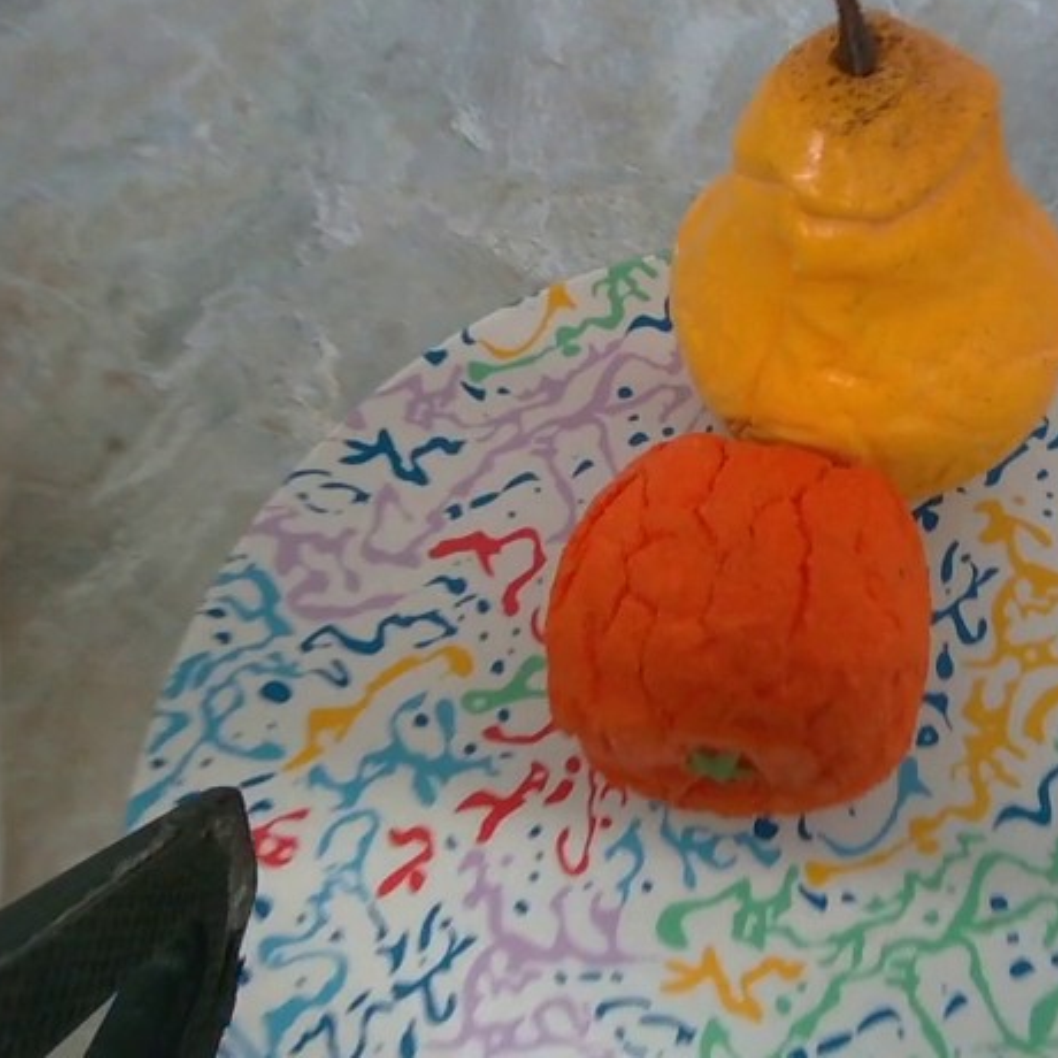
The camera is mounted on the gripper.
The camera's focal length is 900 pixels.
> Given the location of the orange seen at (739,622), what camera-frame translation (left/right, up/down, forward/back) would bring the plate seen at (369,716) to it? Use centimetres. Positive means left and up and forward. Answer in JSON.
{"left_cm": -6.8, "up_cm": 2.7, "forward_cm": -6.4}
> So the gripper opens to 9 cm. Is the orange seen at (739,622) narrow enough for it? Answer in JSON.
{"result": true}
